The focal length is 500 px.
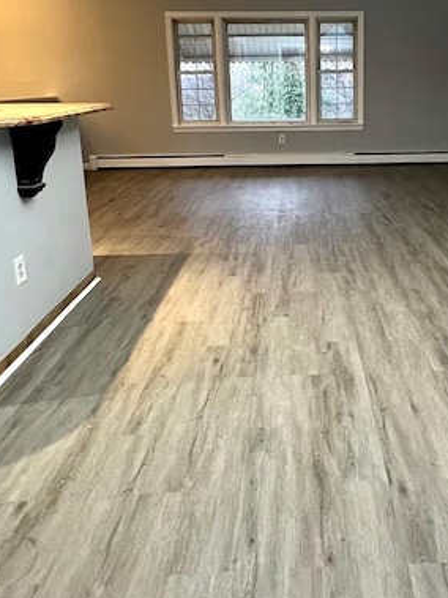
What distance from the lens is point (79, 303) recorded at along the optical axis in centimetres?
300

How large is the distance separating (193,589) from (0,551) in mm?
543

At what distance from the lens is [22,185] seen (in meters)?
2.35

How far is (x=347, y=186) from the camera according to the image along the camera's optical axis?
526cm

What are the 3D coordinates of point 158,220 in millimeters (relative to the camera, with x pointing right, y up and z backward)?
(-541, 767, -4562)

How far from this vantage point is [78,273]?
10.1 ft

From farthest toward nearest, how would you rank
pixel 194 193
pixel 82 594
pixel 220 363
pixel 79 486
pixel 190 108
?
pixel 190 108, pixel 194 193, pixel 220 363, pixel 79 486, pixel 82 594

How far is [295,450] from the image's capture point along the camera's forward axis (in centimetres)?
178

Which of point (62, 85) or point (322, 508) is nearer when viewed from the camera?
point (322, 508)

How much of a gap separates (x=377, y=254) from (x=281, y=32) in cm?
416

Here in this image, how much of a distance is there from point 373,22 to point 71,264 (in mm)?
5050

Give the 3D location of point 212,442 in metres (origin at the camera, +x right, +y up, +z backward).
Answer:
(-0.01, -0.45, -1.88)

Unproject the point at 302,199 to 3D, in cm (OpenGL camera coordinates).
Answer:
(81, 105, -489)

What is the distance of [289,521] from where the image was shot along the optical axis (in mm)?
1542

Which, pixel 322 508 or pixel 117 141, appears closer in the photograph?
pixel 322 508

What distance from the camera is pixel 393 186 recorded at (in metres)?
5.12

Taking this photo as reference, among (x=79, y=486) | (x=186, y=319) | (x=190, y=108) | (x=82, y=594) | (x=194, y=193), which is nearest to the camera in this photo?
(x=82, y=594)

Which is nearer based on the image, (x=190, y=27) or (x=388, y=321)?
(x=388, y=321)

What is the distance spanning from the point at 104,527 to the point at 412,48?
20.5ft

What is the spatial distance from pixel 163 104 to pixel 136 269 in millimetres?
3843

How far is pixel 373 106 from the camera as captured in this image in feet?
19.9

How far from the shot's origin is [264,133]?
6.45 metres

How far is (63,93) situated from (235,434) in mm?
6117
